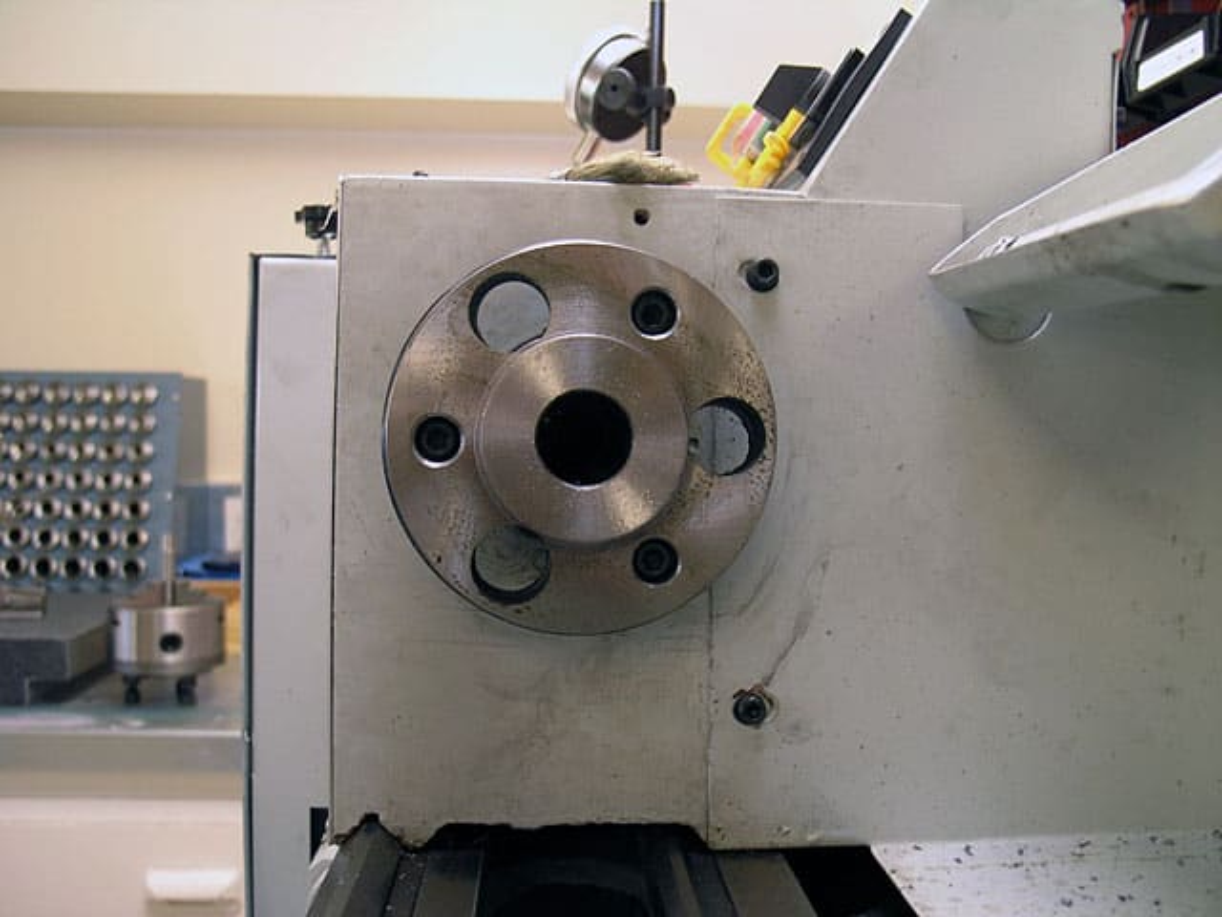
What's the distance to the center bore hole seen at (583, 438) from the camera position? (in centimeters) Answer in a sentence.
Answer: Seen from the camera, the center bore hole seen at (583, 438) lies at a depth of 28.5 centimeters.
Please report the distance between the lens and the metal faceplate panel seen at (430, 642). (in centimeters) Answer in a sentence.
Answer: The camera is separated from the metal faceplate panel seen at (430, 642) by 28.4 centimeters.
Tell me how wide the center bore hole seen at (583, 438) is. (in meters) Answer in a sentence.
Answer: The width of the center bore hole seen at (583, 438) is 0.022 meters.
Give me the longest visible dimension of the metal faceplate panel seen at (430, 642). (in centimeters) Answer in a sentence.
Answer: Judging from the image, the metal faceplate panel seen at (430, 642) is about 14.5 centimeters long.
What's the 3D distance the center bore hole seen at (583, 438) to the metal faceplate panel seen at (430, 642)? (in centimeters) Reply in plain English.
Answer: Straight-line distance, the center bore hole seen at (583, 438) to the metal faceplate panel seen at (430, 642): 5.8 centimeters.
